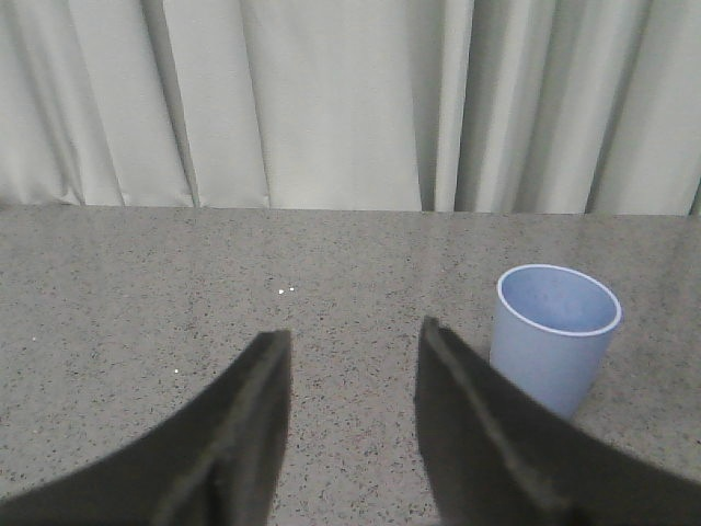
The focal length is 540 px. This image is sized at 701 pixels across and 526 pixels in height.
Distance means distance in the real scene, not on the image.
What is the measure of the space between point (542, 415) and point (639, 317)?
1.636 feet

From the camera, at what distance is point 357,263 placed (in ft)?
1.900

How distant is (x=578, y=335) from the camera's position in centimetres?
32.3

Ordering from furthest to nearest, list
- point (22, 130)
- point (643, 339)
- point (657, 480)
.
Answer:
1. point (22, 130)
2. point (643, 339)
3. point (657, 480)

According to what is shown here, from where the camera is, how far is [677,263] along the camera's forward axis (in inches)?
23.55

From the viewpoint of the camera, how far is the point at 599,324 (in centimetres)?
36.8

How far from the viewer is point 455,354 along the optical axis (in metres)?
0.102

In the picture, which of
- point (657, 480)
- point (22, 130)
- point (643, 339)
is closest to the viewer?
point (657, 480)

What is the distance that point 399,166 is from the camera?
0.660 metres

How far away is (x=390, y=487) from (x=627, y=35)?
544 mm

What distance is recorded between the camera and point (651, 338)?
1.594 ft

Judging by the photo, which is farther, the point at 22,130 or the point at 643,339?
the point at 22,130

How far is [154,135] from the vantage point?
0.624m

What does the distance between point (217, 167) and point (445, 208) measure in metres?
0.292

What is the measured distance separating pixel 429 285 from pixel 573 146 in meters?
0.275

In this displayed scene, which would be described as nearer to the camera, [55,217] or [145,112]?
[145,112]

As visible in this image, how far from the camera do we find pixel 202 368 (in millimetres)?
438

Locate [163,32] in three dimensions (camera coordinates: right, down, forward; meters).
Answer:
(-0.198, -0.217, 0.571)

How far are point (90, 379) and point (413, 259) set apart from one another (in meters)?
0.332

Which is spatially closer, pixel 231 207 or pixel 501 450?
pixel 501 450

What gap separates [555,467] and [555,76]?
0.663 meters

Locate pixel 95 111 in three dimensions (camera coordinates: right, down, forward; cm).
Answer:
(-29.4, -14.6, 62.2)

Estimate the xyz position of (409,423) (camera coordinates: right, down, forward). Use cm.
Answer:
(4.2, 13.6, 39.6)
